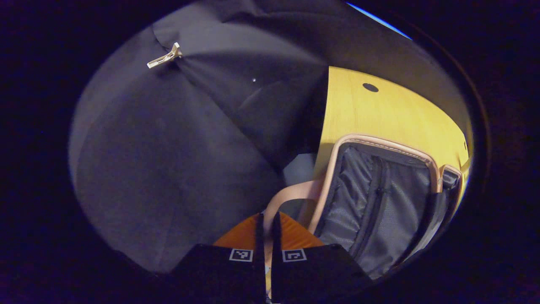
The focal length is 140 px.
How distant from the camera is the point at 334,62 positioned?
356 mm

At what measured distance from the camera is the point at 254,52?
1.036 ft

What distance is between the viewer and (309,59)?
0.371 meters

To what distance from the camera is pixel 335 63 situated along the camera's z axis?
36.1cm

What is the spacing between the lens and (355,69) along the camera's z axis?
0.342 m
